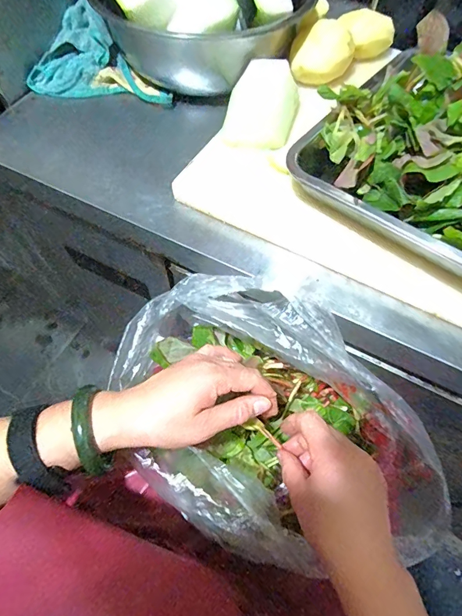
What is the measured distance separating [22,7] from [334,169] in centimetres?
44.5

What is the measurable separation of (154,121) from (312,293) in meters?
0.32

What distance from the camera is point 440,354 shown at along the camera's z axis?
0.35m

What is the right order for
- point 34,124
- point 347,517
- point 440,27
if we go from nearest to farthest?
point 347,517
point 440,27
point 34,124

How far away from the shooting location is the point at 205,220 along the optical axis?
1.406ft

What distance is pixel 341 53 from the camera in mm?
484

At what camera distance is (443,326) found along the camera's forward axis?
1.198ft

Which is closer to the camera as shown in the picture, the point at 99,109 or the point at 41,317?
the point at 99,109

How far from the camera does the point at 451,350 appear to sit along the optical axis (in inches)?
14.03

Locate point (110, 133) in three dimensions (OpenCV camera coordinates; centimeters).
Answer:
(-15.4, -22.3, 49.6)

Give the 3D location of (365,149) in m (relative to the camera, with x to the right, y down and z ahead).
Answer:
(0.123, -0.144, 0.353)

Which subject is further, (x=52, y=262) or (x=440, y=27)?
(x=52, y=262)

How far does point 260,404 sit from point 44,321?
104.8cm

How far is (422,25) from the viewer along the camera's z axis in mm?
390

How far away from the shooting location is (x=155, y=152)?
483 millimetres

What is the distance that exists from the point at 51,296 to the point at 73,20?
80.5 centimetres

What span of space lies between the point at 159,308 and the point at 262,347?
0.422 feet

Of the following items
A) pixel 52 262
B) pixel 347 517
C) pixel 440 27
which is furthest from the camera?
pixel 52 262

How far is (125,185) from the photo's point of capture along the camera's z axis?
453 mm

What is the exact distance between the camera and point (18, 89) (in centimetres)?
52.2

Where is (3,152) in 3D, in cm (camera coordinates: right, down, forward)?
(-28.3, -19.3, 48.2)

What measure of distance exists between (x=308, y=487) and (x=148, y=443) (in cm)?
13.1

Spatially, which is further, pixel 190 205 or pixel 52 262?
pixel 52 262
